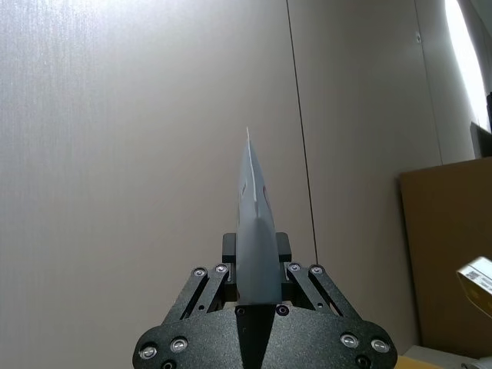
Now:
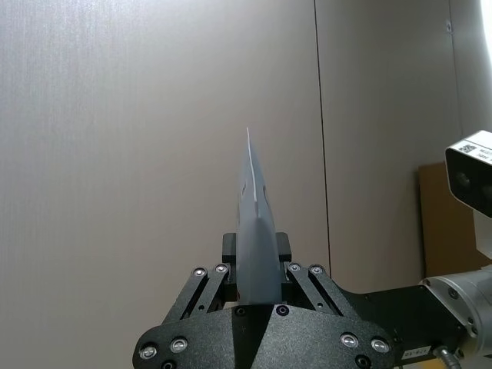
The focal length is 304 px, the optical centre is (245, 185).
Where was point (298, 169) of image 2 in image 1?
[282, 184]
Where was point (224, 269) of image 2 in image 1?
on the gripper
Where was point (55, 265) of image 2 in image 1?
[35, 303]
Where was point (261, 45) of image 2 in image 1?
[239, 64]
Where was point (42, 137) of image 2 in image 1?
[18, 170]
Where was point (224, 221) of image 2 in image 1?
[210, 242]
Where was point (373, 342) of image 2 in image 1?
on the gripper
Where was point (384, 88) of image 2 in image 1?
[362, 99]
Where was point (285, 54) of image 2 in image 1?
[263, 71]
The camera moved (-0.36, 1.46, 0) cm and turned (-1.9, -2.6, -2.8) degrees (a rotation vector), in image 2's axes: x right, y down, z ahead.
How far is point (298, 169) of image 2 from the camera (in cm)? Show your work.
Same point in image 1: (282, 184)
Lens distortion: small
With the camera's turn undone = (282, 184) rotated by (1.9, 2.6, 2.8) degrees = (296, 176)
Shift in y = 176 - 169 = 7 px, too small to triangulate
Depth by eye ~ 59.1 cm
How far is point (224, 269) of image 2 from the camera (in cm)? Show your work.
Same point in image 1: it moves with the camera, so can't triangulate
Depth by eye ~ 15.2 cm
